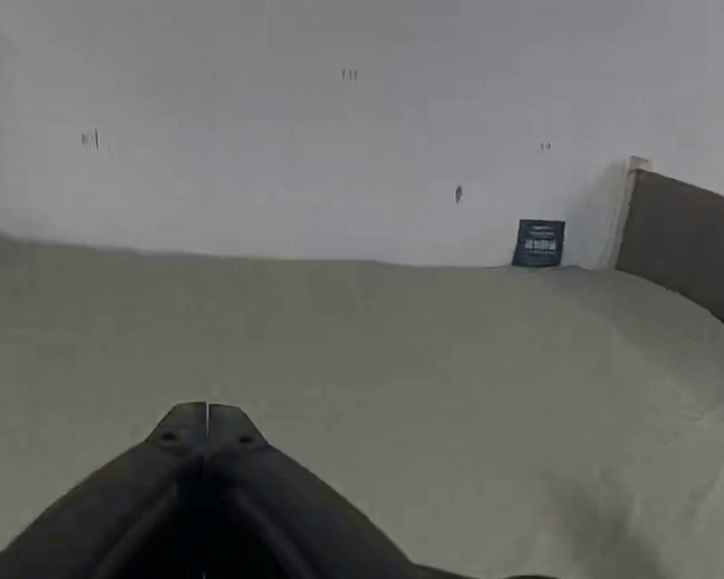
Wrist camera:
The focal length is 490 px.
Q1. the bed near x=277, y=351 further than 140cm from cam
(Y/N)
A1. N.

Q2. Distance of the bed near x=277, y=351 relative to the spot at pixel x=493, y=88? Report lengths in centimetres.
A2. Straight line: 92.1cm.

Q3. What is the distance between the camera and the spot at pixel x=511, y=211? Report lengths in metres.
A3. Around 1.378m.

